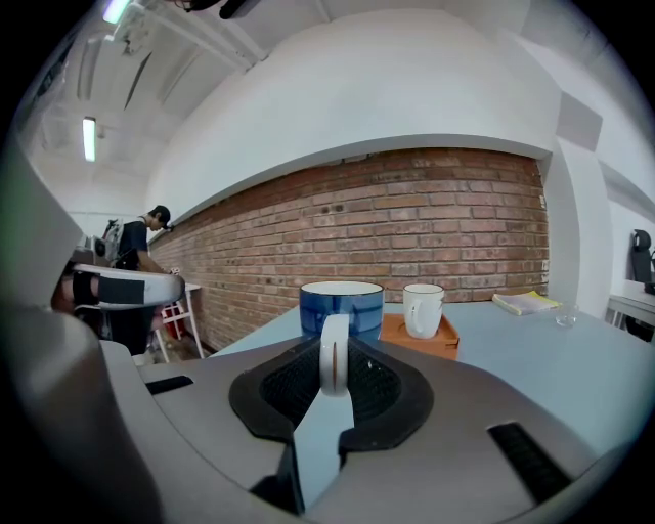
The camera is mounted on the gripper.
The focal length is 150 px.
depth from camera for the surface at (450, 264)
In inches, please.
21.3 inches
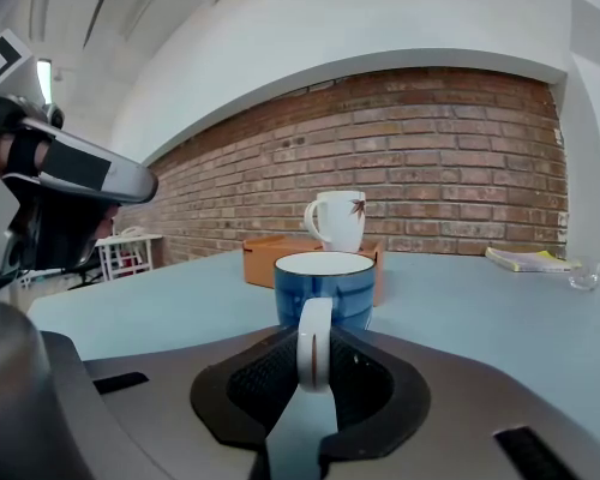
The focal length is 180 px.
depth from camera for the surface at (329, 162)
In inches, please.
25.5 inches
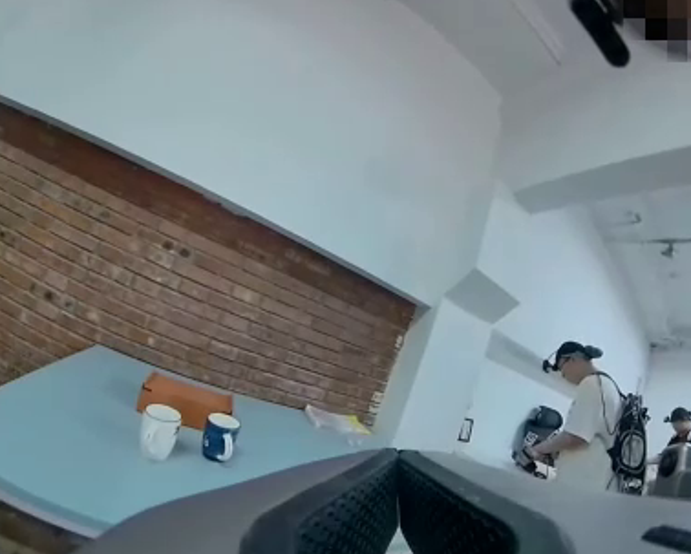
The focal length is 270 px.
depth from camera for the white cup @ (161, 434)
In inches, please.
17.1 inches
